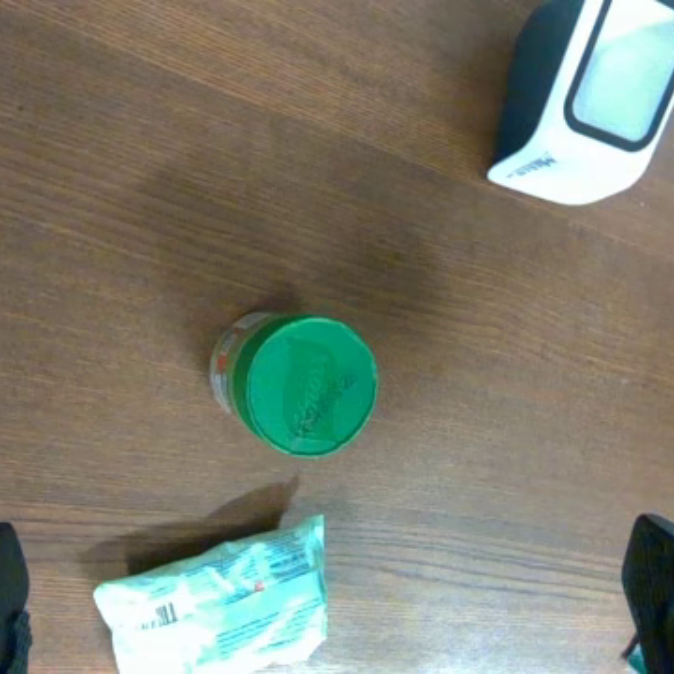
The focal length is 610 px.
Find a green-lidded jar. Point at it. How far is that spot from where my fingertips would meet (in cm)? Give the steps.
Where the fingertips would meet: at (324, 553), depth ≈ 9.5 cm
Green-lidded jar: at (293, 362), depth ≈ 27.6 cm
Ahead = object depth - fingertip depth = 27.6 - 9.5 = 18.1 cm
Right of the fingertips ≈ -1.6 cm
Down from the fingertips ≈ -2.3 cm
Distance = sqrt(ahead^2 + right^2 + down^2) = sqrt(18.1^2 + (-1.6)^2 + (-2.3)^2) = 18.3 cm
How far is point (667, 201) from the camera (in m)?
0.47
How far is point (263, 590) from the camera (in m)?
0.33
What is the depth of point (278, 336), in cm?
27.2
